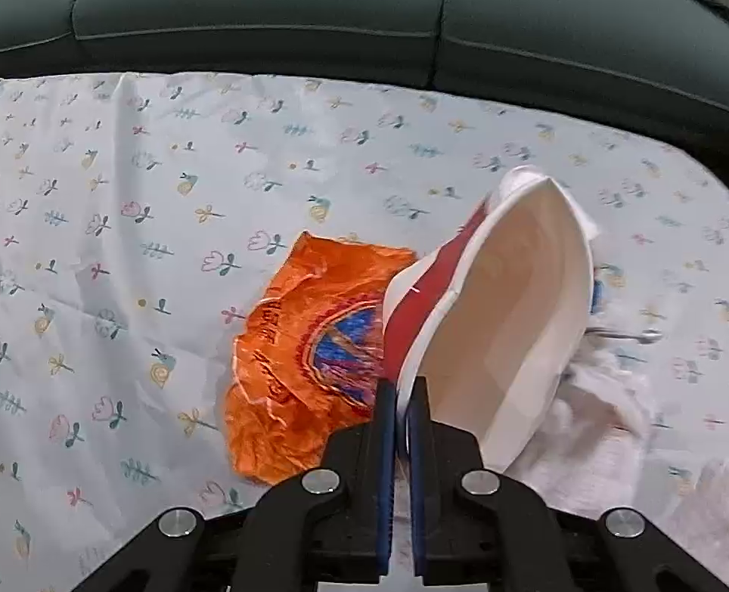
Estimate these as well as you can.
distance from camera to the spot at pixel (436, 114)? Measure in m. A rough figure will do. around 0.34 m
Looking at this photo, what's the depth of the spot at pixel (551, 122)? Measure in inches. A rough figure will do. around 14 in
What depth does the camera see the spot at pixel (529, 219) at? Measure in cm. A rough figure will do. around 11 cm
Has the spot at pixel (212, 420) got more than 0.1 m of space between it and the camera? yes
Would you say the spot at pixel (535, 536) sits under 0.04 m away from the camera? no
